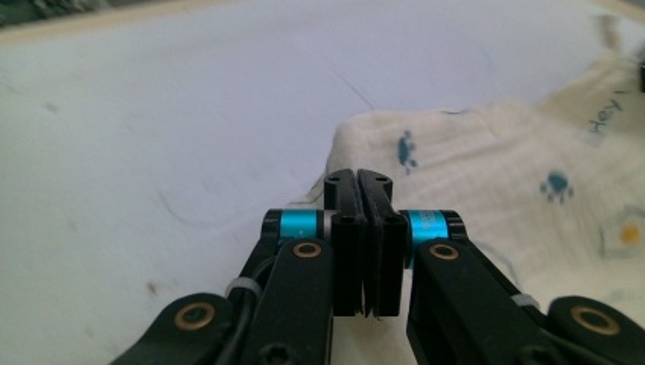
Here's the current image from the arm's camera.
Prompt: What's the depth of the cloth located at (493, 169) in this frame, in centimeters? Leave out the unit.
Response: 18.1

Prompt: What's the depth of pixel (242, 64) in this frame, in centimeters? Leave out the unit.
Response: 25.2

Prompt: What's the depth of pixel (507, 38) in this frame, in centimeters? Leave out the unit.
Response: 30.4

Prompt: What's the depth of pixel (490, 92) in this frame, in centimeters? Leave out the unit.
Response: 25.0

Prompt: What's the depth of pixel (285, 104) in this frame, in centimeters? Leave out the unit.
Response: 22.6

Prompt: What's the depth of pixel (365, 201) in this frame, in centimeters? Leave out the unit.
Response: 9.5

